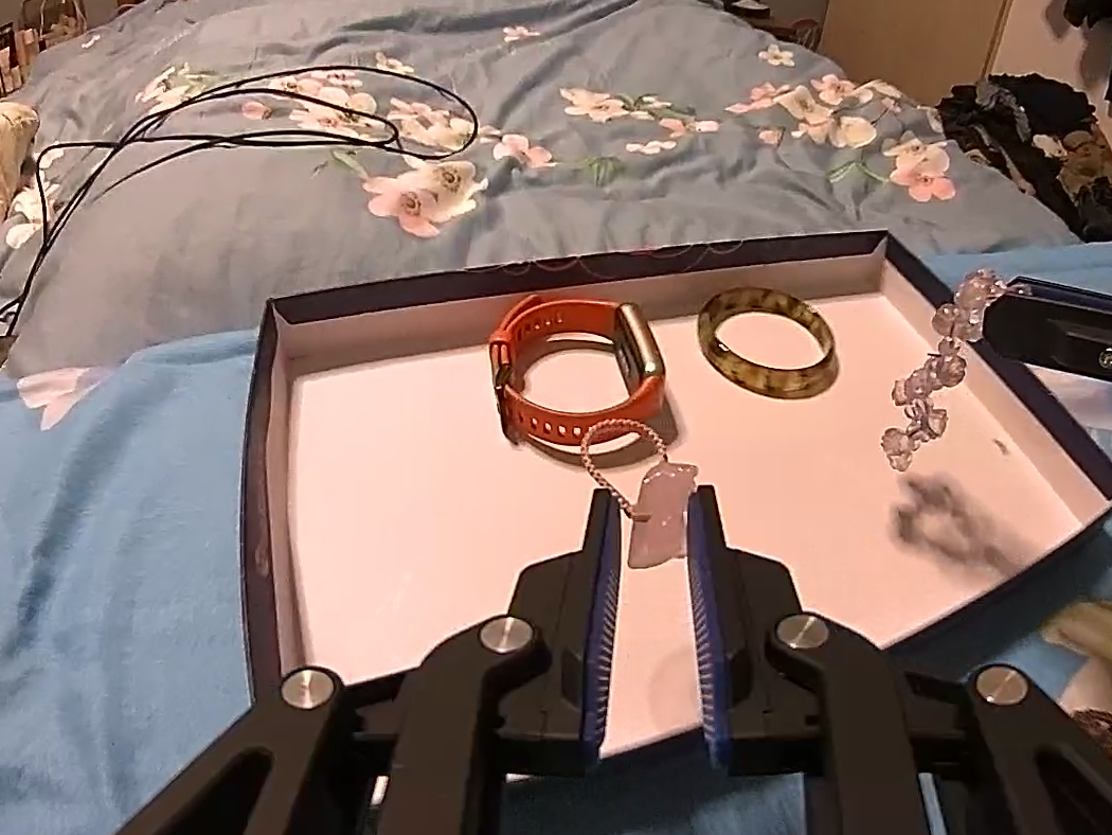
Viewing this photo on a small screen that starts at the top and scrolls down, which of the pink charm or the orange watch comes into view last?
the pink charm

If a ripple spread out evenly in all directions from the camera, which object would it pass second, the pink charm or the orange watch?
the orange watch

